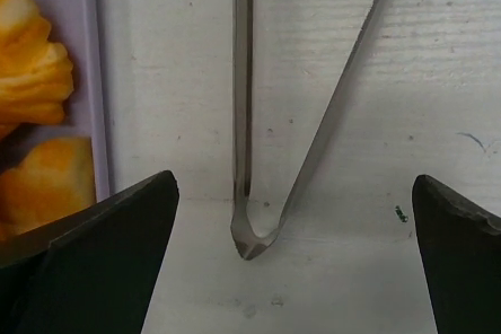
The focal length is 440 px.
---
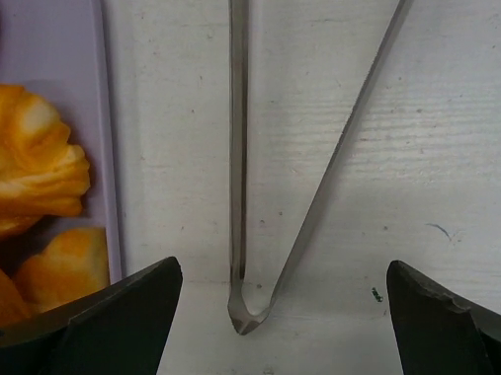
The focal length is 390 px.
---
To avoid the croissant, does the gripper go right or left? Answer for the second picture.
right
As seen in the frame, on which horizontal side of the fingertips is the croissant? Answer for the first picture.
left
